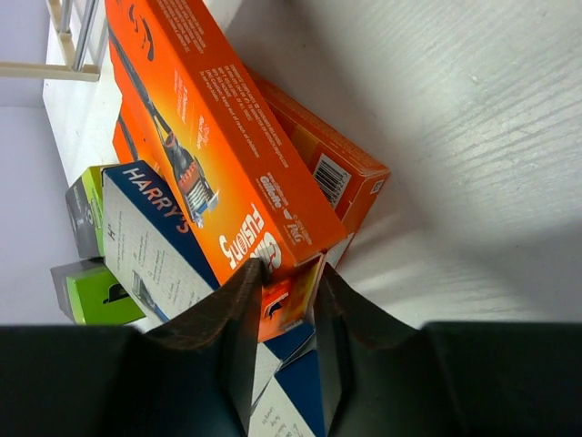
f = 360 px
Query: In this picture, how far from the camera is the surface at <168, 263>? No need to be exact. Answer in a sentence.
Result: Along the camera's viewing axis, the surface at <168, 263> is 24 centimeters out.
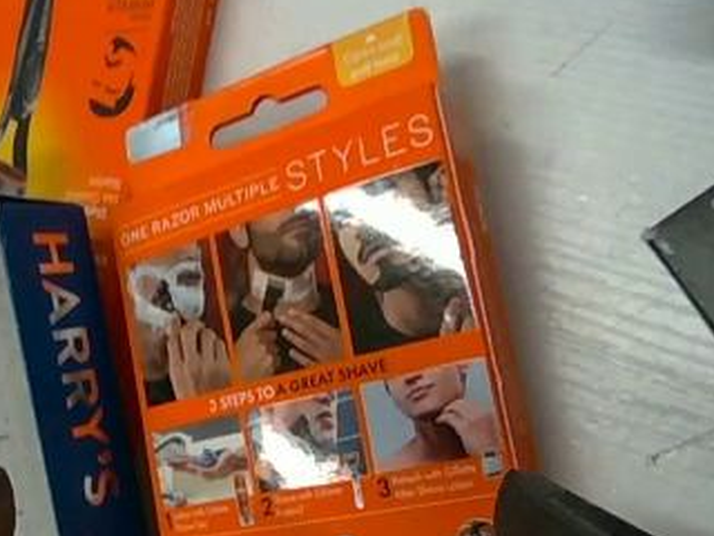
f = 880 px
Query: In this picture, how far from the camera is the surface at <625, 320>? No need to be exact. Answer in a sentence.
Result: Along the camera's viewing axis, the surface at <625, 320> is 22 centimeters out.
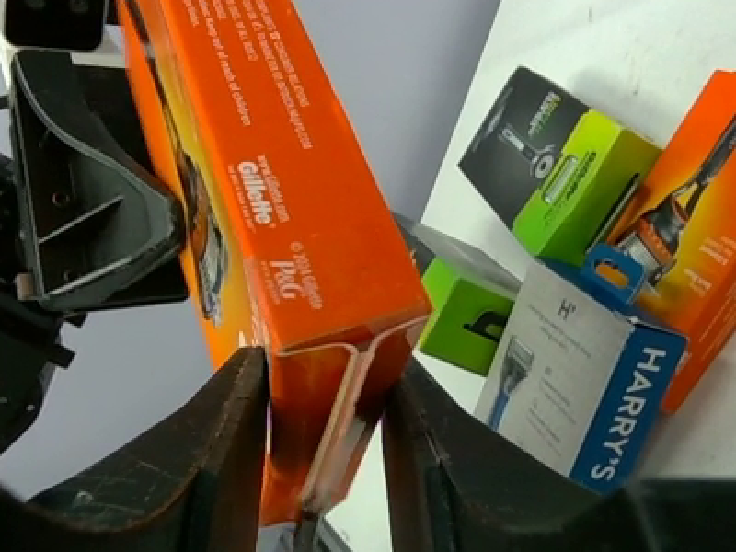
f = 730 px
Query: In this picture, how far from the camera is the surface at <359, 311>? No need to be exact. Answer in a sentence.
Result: Along the camera's viewing axis, the surface at <359, 311> is 10 centimeters out.
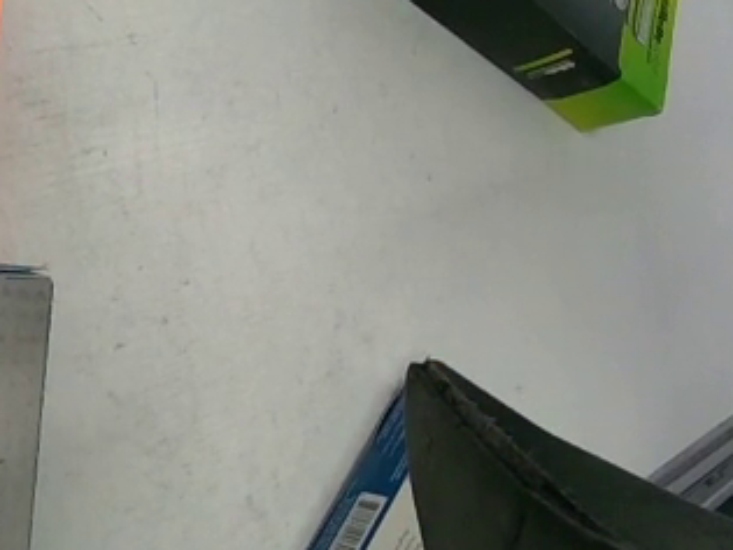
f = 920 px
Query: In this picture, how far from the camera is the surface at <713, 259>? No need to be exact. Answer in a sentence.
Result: Along the camera's viewing axis, the surface at <713, 259> is 70 centimeters out.
